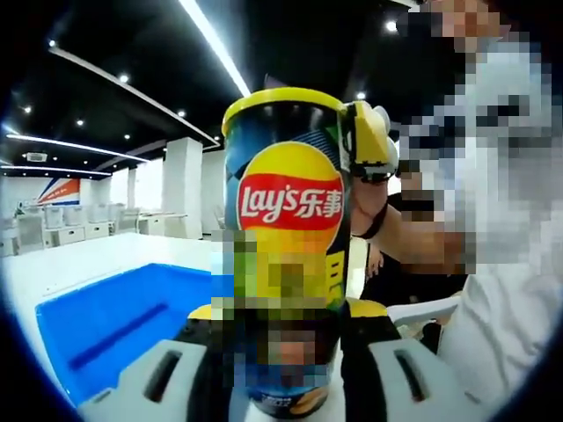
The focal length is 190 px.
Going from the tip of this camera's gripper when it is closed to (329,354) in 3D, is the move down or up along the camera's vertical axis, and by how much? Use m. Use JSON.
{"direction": "down", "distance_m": 0.024}

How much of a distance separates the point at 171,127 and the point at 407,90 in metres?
4.798

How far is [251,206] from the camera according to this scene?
0.230ft

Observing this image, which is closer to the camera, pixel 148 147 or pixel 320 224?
pixel 320 224

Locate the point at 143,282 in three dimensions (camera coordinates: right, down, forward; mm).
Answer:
(-209, 99, 194)

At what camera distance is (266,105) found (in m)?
0.067

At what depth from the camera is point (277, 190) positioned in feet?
0.221

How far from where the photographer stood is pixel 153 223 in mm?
2310

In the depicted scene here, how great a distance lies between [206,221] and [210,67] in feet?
12.024

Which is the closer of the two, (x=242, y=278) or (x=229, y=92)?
(x=242, y=278)

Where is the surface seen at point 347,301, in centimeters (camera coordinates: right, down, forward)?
(3.2, 4.8, 9.0)

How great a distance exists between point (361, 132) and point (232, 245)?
0.260ft

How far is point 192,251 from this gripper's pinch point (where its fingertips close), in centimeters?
57.8

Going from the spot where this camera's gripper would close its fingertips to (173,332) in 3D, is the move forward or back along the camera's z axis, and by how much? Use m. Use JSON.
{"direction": "forward", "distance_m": 0.041}

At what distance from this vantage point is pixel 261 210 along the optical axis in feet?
0.225

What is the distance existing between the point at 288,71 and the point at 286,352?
3008 mm

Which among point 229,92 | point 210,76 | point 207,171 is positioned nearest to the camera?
point 210,76

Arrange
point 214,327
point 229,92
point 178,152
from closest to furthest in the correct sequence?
1. point 214,327
2. point 229,92
3. point 178,152

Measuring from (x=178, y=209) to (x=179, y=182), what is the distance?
600 millimetres

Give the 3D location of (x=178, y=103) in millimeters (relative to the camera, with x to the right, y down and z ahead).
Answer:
(-1989, -2010, 2474)

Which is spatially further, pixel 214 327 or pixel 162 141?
pixel 162 141

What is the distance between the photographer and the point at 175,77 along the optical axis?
1.833 metres

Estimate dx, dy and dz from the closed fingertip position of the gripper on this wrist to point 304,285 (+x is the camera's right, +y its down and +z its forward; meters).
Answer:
(0.009, -0.022, -0.053)

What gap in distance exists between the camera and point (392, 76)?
6.337 ft

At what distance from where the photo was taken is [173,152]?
141.16 inches

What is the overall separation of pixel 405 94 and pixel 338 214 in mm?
3677

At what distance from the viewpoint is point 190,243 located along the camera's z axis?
696 mm
